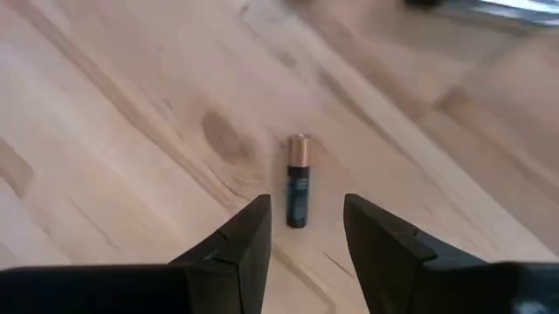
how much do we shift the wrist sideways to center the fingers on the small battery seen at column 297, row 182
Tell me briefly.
About 5 millimeters left.
